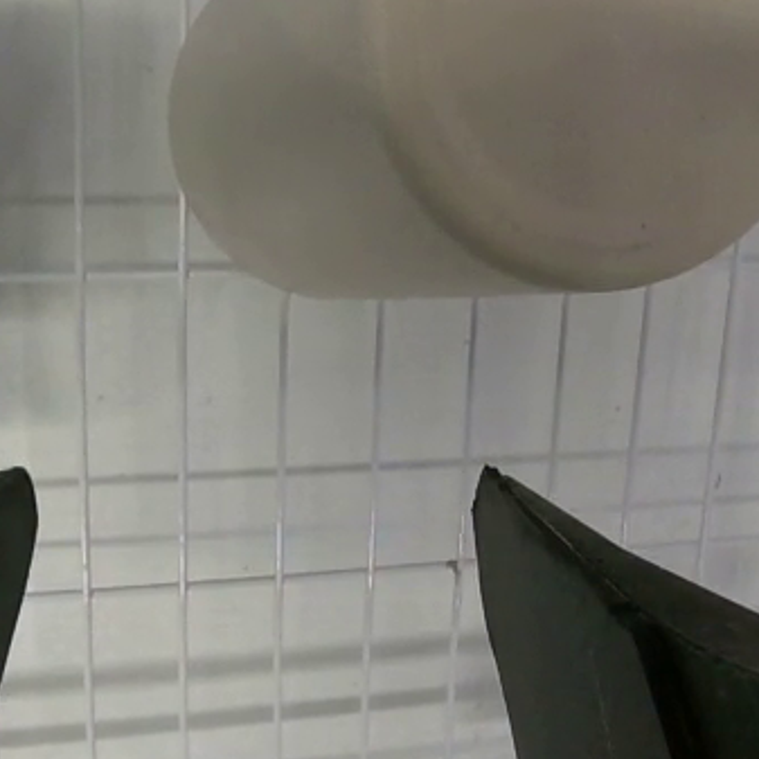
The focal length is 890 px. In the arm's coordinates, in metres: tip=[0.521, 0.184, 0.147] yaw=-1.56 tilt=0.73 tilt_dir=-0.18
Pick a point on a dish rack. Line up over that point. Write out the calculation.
Dish rack: pixel (251, 694)
Where the gripper would land: (197, 377)
Offset right in the picture ≈ 0.017 m
Offset up in the picture ≈ -0.109 m
Picture right, in the arm's axes = (cos(yaw), sin(yaw)) = (cos(-1.56), sin(-1.56)) = (0.011, -1.000)
Picture up, in the arm's axes = (-sin(yaw), cos(yaw)) = (1.000, 0.011)
Move = offset right × picture right + offset up × picture up = 0.017 × (0.011, -1.000) + (-0.109) × (1.000, 0.011) = (-0.109, -0.018) m
Goal = tip + move = (0.521, 0.184) + (-0.109, -0.018) = (0.412, 0.166) m
Length of the move = √((-0.109)² + (-0.018)²) = 0.110 m
Lined up before moving (within 0.02 m)? 0.110 ≥ 0.02, so no
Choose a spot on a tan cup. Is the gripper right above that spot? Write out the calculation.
Tan cup: pixel (516, 68)
Where the gripper would land: (197, 377)
Offset right in the picture ≈ 0.024 m
Offset up in the picture ≈ 0.062 m
Picture right, in the arm's axes = (cos(yaw), sin(yaw)) = (cos(-1.56), sin(-1.56)) = (0.011, -1.000)
Picture up, in the arm's axes = (-sin(yaw), cos(yaw)) = (1.000, 0.011)
Move = offset right × picture right + offset up × picture up = 0.024 × (0.011, -1.000) + 0.062 × (1.000, 0.011) = (0.062, -0.023) m
Goal = tip + move = (0.521, 0.184) + (0.062, -0.023) = (0.583, 0.161) m
Length of the move = √(0.062² + (-0.023)²) = 0.066 m
Lined up (within 0.02 m)? 0.066 ≥ 0.02, so no
